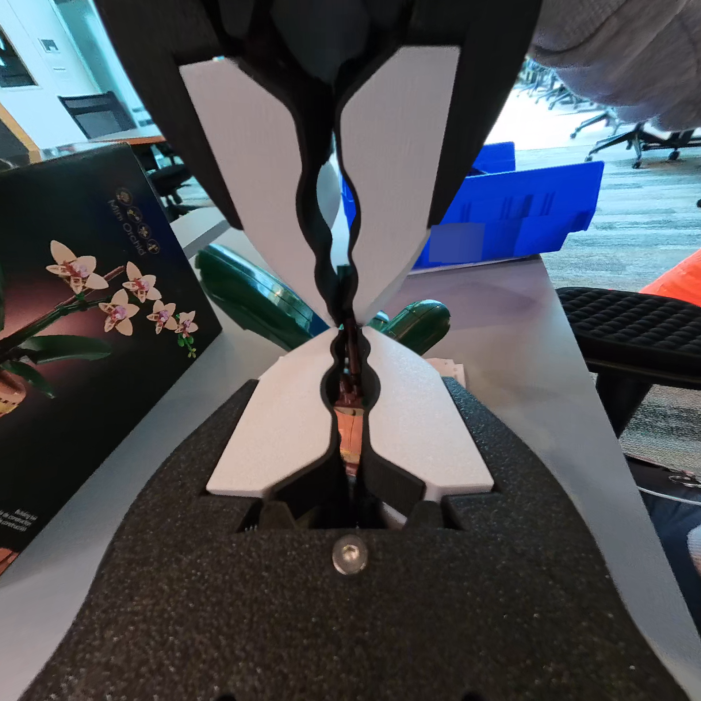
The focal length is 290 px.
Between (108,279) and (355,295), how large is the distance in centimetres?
22.2

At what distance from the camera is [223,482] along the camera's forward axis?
6.5 centimetres

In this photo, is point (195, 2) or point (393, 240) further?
point (393, 240)

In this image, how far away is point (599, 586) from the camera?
0.049m

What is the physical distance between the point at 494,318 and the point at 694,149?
4.233m

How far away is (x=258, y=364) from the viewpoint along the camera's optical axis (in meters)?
0.306

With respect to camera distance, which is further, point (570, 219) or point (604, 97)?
point (570, 219)

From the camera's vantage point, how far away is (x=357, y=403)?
156mm

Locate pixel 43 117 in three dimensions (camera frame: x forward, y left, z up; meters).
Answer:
(3.527, 3.676, 2.796)

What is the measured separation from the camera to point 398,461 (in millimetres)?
69

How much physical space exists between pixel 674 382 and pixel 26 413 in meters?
0.567

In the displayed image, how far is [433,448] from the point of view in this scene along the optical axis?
0.072 metres

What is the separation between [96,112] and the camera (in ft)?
7.448

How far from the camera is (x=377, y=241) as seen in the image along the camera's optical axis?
0.095 metres

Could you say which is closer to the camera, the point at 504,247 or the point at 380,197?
the point at 380,197

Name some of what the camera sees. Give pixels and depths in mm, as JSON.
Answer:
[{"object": "blue bin", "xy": [531, 212], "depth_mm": 337}, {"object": "table", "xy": [493, 341], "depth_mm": 291}]

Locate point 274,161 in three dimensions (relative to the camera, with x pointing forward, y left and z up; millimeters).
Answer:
(80, 21, 52)

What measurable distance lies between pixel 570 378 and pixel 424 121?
0.839ft
